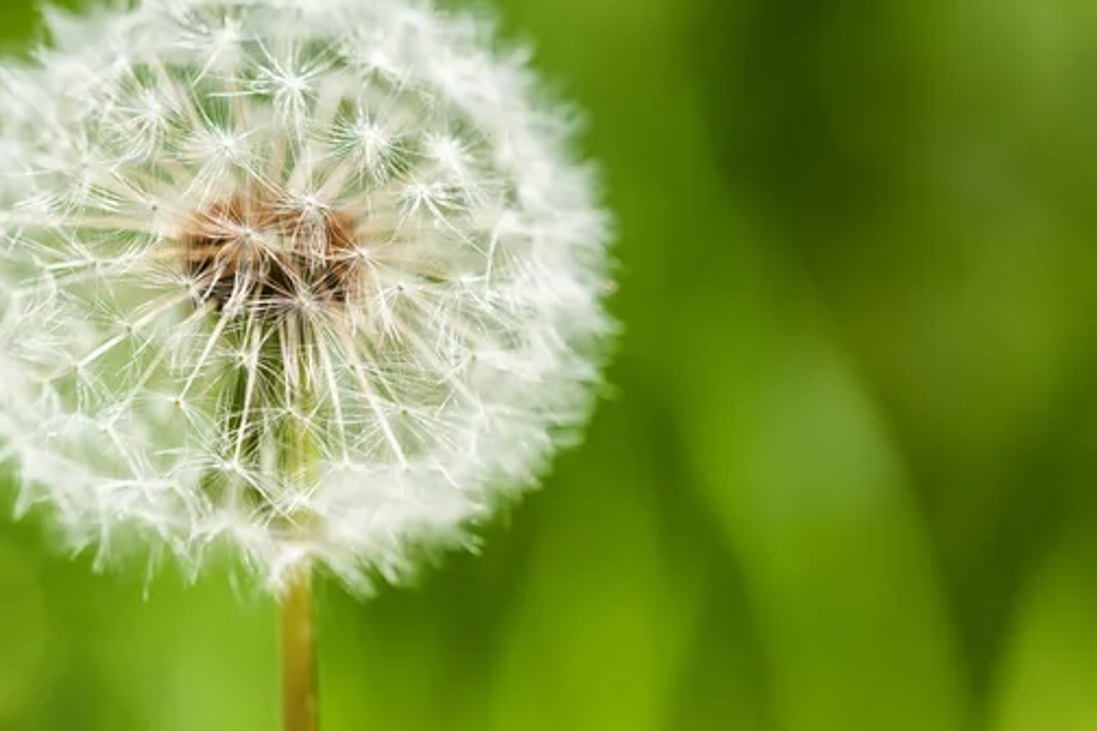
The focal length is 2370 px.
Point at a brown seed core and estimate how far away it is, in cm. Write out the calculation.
Location: (269, 254)
Edge pixels: (184, 252), (356, 258)
Size in pixels = √((356 − 184)² + (258 − 252)²) = 172 px
Physical size ≈ 1.1 cm
Depth = focal length × physical size / size in pixels = 2370 × 1.1 / 172 = 15.2 cm
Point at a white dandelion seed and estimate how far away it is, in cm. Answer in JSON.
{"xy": [269, 269], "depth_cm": 15.3}
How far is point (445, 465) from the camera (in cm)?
15.6
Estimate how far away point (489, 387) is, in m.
0.16
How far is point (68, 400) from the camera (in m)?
0.16
